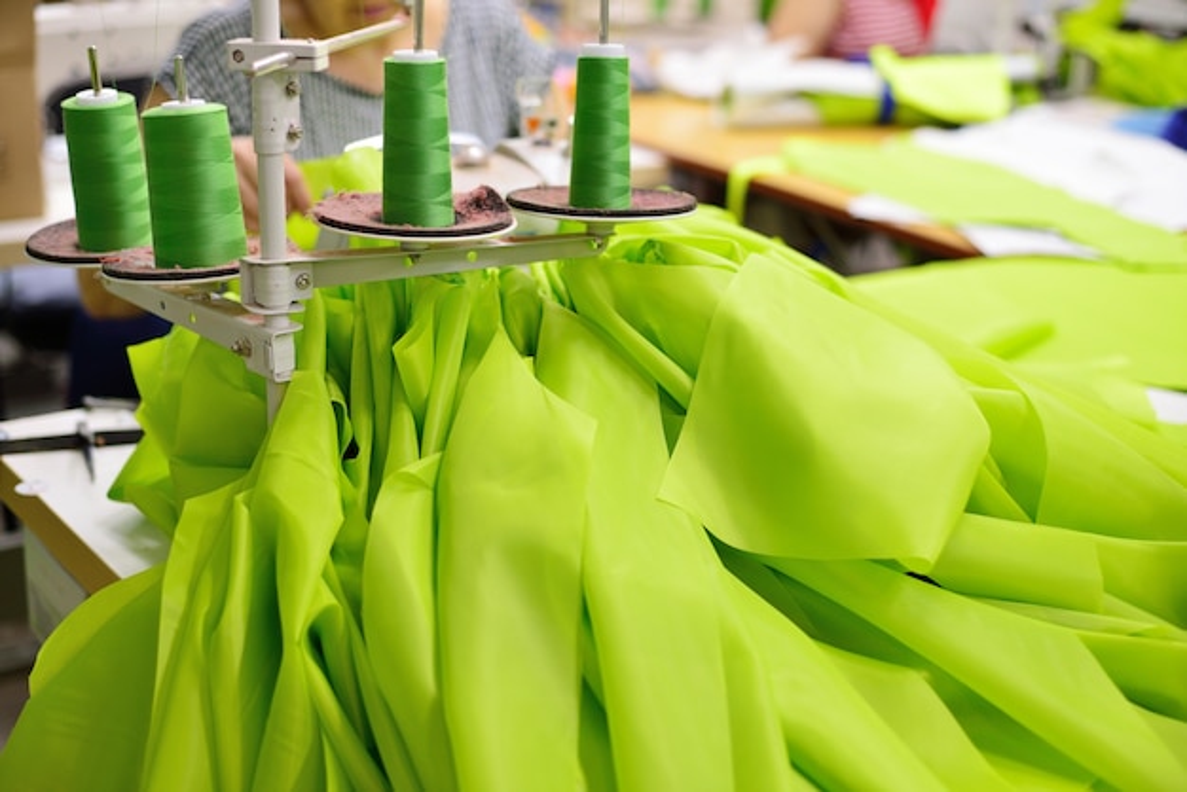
What's the spatial distance between the green thread spool at (416, 141) and the surface at (797, 311)? Round it. -> Around 29 cm.
Estimate the distance from the camera to the green thread spool at (416, 141). Round it. -> Around 144 cm.
Work out how far the surface at (351, 372) is from the surface at (723, 357). Round it. -> Around 26 cm.
The surface at (723, 357): less than 90 cm from camera? (Y/N) -> N.
